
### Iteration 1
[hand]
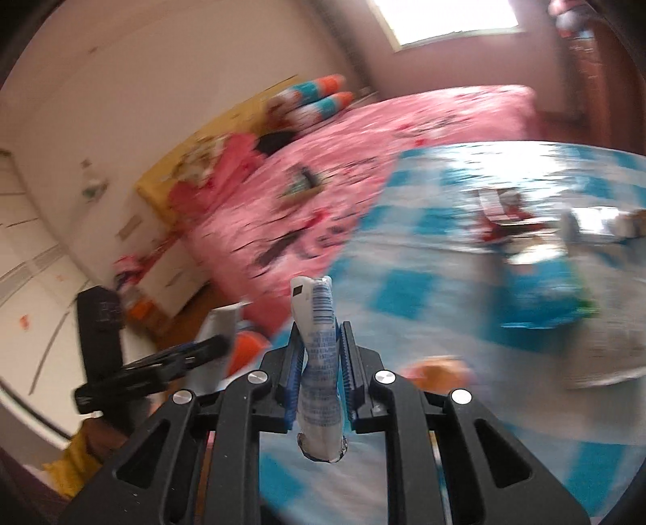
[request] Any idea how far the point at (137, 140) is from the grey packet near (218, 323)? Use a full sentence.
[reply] The real-world distance between the point at (137, 140) and the grey packet near (218, 323) is approximately 2.218 meters.
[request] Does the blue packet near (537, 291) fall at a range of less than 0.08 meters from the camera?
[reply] no
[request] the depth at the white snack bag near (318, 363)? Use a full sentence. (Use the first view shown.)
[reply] From where the picture was taken, the white snack bag near (318, 363) is about 0.096 meters away.
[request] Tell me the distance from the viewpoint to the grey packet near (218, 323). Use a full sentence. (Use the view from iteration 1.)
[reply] From the lens, the grey packet near (218, 323) is about 0.209 meters away.

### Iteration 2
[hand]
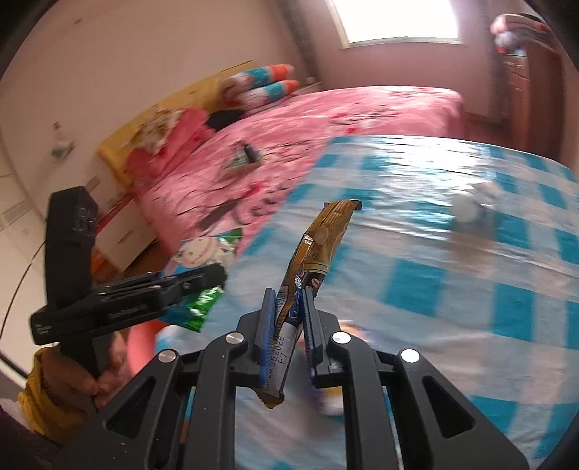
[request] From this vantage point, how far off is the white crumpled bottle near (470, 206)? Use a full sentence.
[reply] Seen from the camera, the white crumpled bottle near (470, 206) lies at a depth of 0.188 meters.
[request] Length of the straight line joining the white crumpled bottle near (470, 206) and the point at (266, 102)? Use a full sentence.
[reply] The actual distance between the white crumpled bottle near (470, 206) and the point at (266, 102) is close to 2.067 meters.

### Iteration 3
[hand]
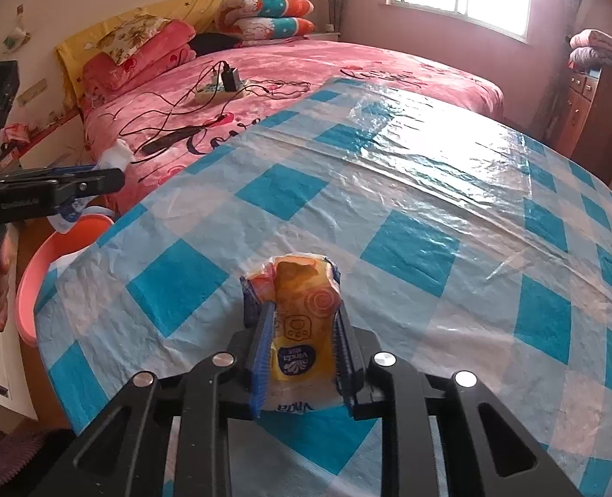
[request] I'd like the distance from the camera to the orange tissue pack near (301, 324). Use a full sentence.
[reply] As far as I can tell, the orange tissue pack near (301, 324) is 0.111 meters from the camera.

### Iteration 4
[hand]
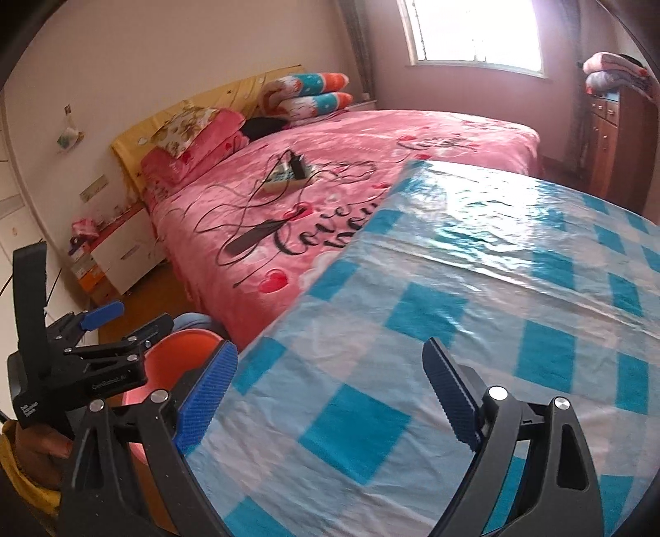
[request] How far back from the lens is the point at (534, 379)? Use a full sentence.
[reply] The point at (534, 379) is at a depth of 0.129 meters.
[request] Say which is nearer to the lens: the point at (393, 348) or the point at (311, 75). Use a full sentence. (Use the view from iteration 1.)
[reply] In the depth comparison of the point at (393, 348) and the point at (311, 75), the closer one is the point at (393, 348).
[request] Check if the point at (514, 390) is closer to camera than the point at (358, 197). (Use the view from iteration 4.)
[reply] yes
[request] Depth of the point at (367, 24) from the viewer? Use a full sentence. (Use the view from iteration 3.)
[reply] The photo places the point at (367, 24) at a depth of 2.024 meters.
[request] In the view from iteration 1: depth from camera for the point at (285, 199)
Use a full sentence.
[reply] From where the picture was taken, the point at (285, 199) is about 0.867 meters away.
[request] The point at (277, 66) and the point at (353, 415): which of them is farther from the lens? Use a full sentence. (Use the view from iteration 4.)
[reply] Comparing how far the point at (277, 66) and the point at (353, 415) are from the camera, the farther is the point at (277, 66).
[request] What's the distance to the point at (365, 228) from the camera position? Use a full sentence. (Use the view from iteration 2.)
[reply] Looking through the camera, the point at (365, 228) is about 0.263 meters away.
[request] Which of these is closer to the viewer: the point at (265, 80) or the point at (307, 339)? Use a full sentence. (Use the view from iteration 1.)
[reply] The point at (265, 80) and the point at (307, 339) differ in depth, and the closer of them is the point at (307, 339).
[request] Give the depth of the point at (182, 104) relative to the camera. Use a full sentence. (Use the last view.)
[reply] The estimated depth of the point at (182, 104) from the camera is 1.406 meters.
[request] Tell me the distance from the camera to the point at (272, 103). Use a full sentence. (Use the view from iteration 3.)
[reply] Measured from the camera, the point at (272, 103) is 0.609 meters away.
